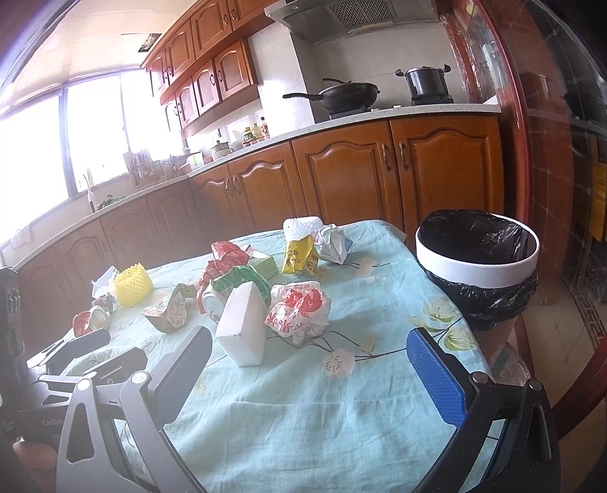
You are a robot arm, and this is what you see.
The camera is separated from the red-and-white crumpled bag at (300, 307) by 7.9 inches.
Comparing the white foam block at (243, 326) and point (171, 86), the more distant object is point (171, 86).
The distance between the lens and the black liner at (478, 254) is 13.4 inches.
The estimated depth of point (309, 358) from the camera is 7.6 inches.
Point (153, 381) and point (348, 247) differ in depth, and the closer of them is point (153, 381).
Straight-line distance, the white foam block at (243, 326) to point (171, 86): 85.0 inches.
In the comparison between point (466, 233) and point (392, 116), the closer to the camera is point (466, 233).
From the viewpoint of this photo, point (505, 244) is 11.5 inches away.
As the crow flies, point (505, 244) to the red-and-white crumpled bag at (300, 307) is 14.2 inches.
